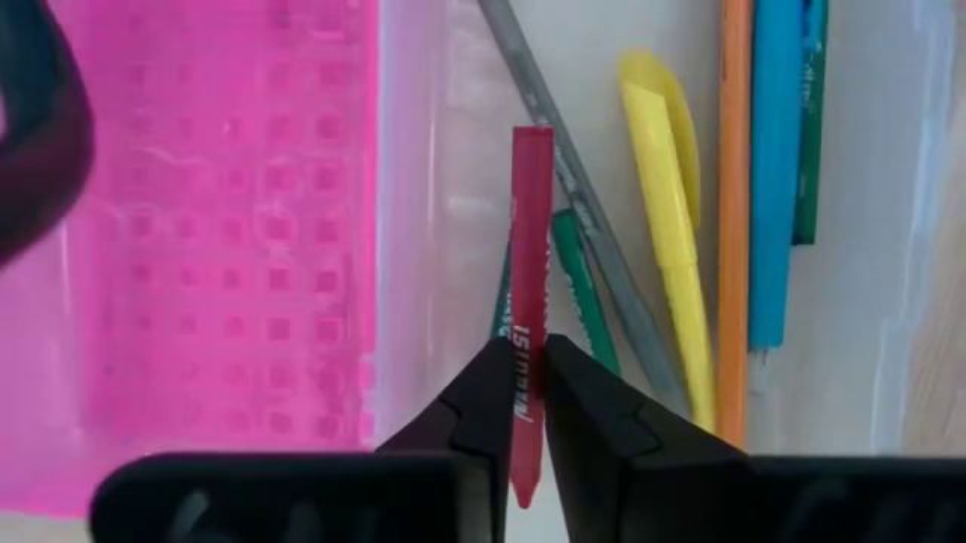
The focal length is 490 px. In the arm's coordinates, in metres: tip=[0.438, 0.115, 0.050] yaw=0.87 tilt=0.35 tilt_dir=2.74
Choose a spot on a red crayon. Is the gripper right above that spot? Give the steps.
Red crayon: at (527, 302)
Going straight down, the gripper lands at: (535, 333)
Gap right in the image ~ 0.000 m
Gap up in the image ~ 0.014 m
Image right, in the arm's axes = (cos(yaw), sin(yaw)) = (cos(0.87), sin(0.87)) = (0.645, 0.764)
Image up, in the arm's axes = (-sin(yaw), cos(yaw)) = (-0.764, 0.645)
Move = gap right * image right + gap up * image up = 0.000 * (0.645, 0.764) + 0.014 * (-0.764, 0.645) = (-0.011, 0.009) m
Target = tip + move = (0.438, 0.115) + (-0.011, 0.009) = (0.427, 0.124) m
Length of the move = sqrt((-0.011)**2 + 0.009**2) = 0.014 m
Lined up (within 0.02 m)? 0.014 < 0.02, so yes
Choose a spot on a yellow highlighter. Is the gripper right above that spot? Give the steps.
Yellow highlighter: at (669, 287)
Going straight down, the gripper lands at: (535, 333)
Gap right in the image ~ 0.040 m
Gap up in the image ~ 0.015 m
Image right, in the arm's axes = (cos(yaw), sin(yaw)) = (cos(0.87), sin(0.87)) = (0.645, 0.764)
Image up, in the arm's axes = (-sin(yaw), cos(yaw)) = (-0.764, 0.645)
Move = gap right * image right + gap up * image up = 0.040 * (0.645, 0.764) + 0.015 * (-0.764, 0.645) = (0.014, 0.040) m
Target = tip + move = (0.438, 0.115) + (0.014, 0.040) = (0.452, 0.155) m
Length of the move = sqrt(0.014**2 + 0.040**2) = 0.042 m
Lined up (within 0.02 m)? 0.042 >= 0.02, so no
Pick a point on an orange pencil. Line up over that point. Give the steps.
Orange pencil: at (734, 211)
Going straight down, the gripper lands at: (535, 333)
Gap right in the image ~ 0.057 m
Gap up in the image ~ 0.036 m
Image right, in the arm's axes = (cos(yaw), sin(yaw)) = (cos(0.87), sin(0.87)) = (0.645, 0.764)
Image up, in the arm's axes = (-sin(yaw), cos(yaw)) = (-0.764, 0.645)
Move = gap right * image right + gap up * image up = 0.057 * (0.645, 0.764) + 0.036 * (-0.764, 0.645) = (0.009, 0.067) m
Target = tip + move = (0.438, 0.115) + (0.009, 0.067) = (0.447, 0.182) m
Length of the move = sqrt(0.009**2 + 0.067**2) = 0.068 m
Lined up before moving (within 0.02 m)? 0.068 >= 0.02, so no
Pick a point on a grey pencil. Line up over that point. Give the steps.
Grey pencil: at (581, 196)
Going straight down, the gripper lands at: (535, 333)
Gap right in the image ~ 0.014 m
Gap up in the image ~ 0.042 m
Image right, in the arm's axes = (cos(yaw), sin(yaw)) = (cos(0.87), sin(0.87)) = (0.645, 0.764)
Image up, in the arm's axes = (-sin(yaw), cos(yaw)) = (-0.764, 0.645)
Move = gap right * image right + gap up * image up = 0.014 * (0.645, 0.764) + 0.042 * (-0.764, 0.645) = (-0.023, 0.038) m
Target = tip + move = (0.438, 0.115) + (-0.023, 0.038) = (0.415, 0.153) m
Length of the move = sqrt((-0.023)**2 + 0.038**2) = 0.044 m
Lined up before moving (within 0.02 m)? 0.044 >= 0.02, so no
